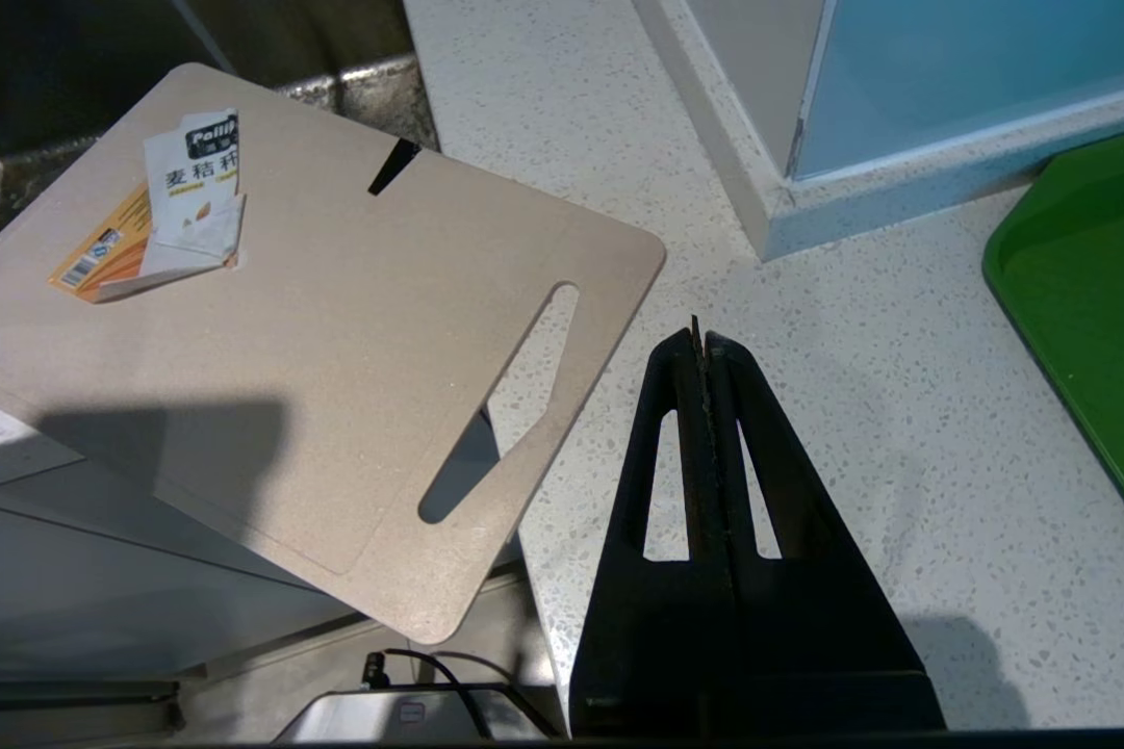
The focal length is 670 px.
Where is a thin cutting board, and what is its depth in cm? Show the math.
Location: (273, 386)
Opposite edges: (180, 508), (388, 135)
Size in pixels = √((388 − 180)² + (508 − 135)²) = 427 px
Real size ≈ 24.9 cm
Distance from the camera = focal length × real size ÷ size in pixels = 670 × 24.9 ÷ 427 = 39.1 cm
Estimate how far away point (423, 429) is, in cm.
34.3
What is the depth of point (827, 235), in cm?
37.5
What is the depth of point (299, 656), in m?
1.123
